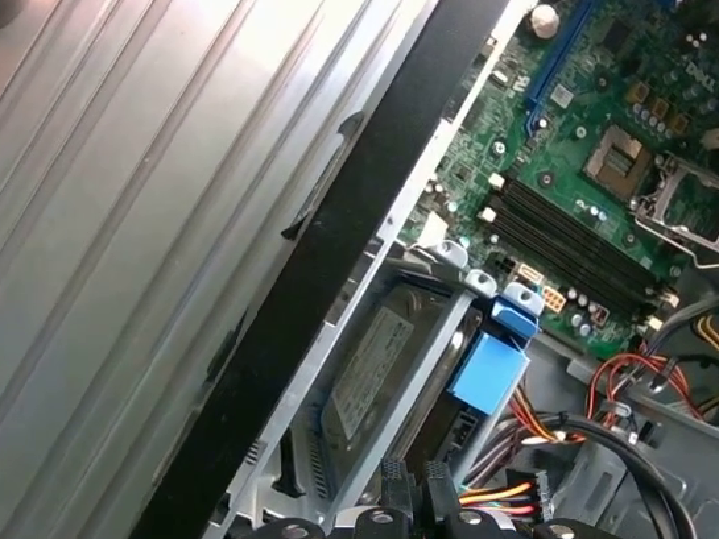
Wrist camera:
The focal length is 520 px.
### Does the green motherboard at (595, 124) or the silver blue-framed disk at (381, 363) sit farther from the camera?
green motherboard

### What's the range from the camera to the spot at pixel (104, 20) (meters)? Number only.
0.317

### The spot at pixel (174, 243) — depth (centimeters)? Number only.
33.2

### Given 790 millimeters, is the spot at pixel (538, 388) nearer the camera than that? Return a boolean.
True

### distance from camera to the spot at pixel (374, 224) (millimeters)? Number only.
167

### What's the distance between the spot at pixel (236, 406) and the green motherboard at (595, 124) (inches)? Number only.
12.1

